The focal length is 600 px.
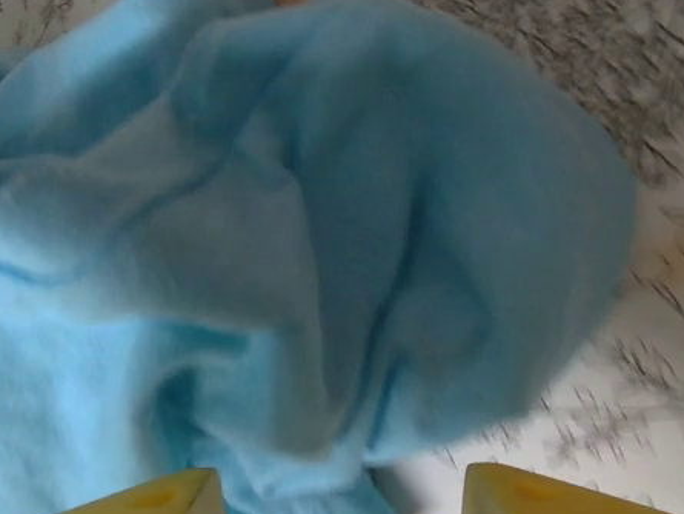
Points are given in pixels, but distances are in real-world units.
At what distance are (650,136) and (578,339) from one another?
39 millimetres

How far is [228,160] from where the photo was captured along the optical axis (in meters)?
0.103

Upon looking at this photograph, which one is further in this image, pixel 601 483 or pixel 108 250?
pixel 601 483

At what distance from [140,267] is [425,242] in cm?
5.0

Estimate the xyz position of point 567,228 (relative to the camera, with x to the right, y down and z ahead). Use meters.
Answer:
(0.037, -0.005, 0.100)

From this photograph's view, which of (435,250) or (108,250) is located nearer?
(108,250)

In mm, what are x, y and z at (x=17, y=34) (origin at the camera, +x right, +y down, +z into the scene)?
(-122, -83, 223)

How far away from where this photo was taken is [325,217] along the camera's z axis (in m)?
0.107

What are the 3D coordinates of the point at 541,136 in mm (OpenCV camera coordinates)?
(32, -19, 95)

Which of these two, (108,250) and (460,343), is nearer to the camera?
(108,250)

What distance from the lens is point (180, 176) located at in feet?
0.315

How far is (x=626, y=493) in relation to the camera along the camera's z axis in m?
0.114

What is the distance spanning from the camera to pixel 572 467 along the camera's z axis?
12.0cm

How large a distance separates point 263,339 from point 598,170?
0.064 m

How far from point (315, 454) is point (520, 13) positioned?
94 millimetres

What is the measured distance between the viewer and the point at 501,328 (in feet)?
0.337

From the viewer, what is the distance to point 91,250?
0.083m

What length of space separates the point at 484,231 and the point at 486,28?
0.049 m

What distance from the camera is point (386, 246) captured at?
10.9 cm

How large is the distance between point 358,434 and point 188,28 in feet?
0.285

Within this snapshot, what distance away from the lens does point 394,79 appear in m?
0.102
